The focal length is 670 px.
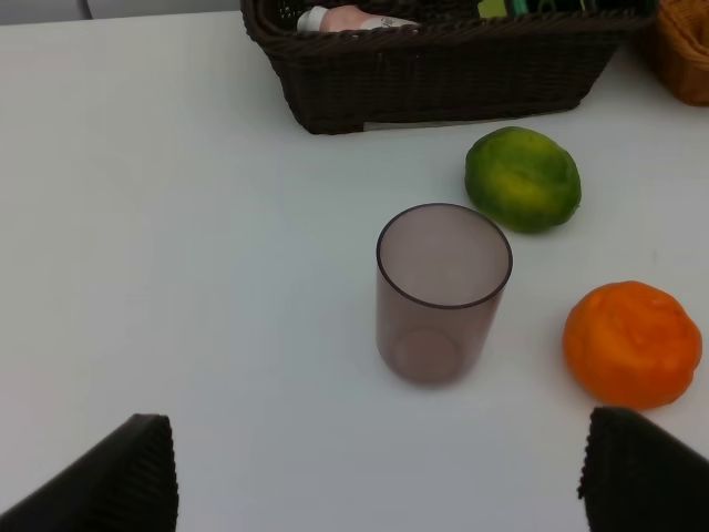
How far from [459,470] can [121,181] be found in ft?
1.004

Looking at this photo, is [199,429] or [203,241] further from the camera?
[203,241]

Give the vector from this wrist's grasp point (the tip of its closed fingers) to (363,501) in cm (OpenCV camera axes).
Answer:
(-0.2, 8.9, 22.4)

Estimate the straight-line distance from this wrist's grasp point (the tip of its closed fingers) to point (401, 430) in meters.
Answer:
0.257

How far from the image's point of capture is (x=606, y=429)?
11.2cm

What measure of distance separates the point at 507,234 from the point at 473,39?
131 mm

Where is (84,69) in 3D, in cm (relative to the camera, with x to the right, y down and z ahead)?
(-22.7, -16.5, 55.8)

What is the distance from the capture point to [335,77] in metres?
0.463

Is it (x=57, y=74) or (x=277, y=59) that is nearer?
(x=277, y=59)

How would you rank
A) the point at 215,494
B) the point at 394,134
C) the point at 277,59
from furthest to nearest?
1. the point at 394,134
2. the point at 277,59
3. the point at 215,494

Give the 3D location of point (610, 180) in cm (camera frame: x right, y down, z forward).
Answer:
(18.5, -6.6, 49.9)

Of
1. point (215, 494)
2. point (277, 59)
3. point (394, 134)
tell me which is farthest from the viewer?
point (394, 134)

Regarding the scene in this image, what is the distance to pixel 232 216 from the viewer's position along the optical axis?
18.34 inches

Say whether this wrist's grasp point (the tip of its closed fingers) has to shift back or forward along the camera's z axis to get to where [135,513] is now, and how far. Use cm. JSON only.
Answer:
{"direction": "back", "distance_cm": 2.0}

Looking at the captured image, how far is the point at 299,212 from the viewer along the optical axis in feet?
1.543

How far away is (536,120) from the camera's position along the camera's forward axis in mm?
536

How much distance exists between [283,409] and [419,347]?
89 millimetres

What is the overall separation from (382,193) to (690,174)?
0.231m

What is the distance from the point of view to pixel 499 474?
0.360m

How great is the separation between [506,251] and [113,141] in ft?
1.060

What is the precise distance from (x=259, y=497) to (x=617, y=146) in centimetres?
37.1

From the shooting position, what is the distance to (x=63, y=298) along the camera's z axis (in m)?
0.419

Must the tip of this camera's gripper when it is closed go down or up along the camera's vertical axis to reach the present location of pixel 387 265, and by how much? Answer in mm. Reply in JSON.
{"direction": "up", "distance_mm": 32}

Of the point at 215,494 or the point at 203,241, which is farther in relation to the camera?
the point at 203,241

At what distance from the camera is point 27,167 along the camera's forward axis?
0.486m

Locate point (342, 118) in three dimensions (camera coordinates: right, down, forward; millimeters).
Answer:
(-13, -113, 503)

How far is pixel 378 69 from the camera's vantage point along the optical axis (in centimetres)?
46.2
